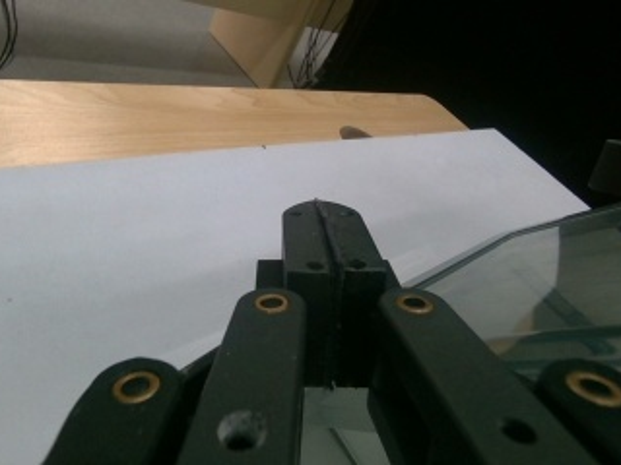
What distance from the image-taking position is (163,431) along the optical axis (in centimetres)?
5.0

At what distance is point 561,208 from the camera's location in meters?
0.469

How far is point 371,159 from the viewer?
0.348 metres

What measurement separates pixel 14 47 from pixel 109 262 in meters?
1.613

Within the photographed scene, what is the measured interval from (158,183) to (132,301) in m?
0.075

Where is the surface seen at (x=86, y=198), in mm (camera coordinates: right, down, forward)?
(-104, -16, 187)

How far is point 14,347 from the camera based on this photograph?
0.132m

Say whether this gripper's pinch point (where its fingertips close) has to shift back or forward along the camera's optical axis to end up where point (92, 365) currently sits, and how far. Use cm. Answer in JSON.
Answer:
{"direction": "forward", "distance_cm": 2.8}

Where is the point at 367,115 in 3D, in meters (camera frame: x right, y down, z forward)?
(0.061, -0.127, 0.463)

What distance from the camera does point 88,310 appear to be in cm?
15.2

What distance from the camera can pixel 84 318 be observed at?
15.0 cm

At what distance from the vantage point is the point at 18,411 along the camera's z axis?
0.121 metres

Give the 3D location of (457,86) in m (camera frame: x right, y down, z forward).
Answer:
(0.386, -0.390, 1.154)

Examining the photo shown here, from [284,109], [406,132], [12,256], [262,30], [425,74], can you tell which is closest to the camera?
[12,256]

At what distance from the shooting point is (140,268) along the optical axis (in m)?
0.176

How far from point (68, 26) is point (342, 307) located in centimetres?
195.7

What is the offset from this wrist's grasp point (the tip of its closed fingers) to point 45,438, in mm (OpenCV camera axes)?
(-80, 61, 8)

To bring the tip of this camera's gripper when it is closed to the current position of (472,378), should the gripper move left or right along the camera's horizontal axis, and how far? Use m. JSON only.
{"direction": "right", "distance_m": 0.021}

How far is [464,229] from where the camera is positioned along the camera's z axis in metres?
0.339

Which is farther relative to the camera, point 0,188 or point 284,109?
point 284,109

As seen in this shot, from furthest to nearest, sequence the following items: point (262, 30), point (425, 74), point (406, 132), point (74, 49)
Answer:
point (262, 30)
point (74, 49)
point (425, 74)
point (406, 132)

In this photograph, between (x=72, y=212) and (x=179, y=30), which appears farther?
(x=179, y=30)

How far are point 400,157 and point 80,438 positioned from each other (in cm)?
35.6

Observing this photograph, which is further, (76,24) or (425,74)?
(76,24)

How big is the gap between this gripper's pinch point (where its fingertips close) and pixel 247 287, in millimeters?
92

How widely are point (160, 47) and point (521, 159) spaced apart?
1699 millimetres

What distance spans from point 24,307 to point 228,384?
12.7 cm
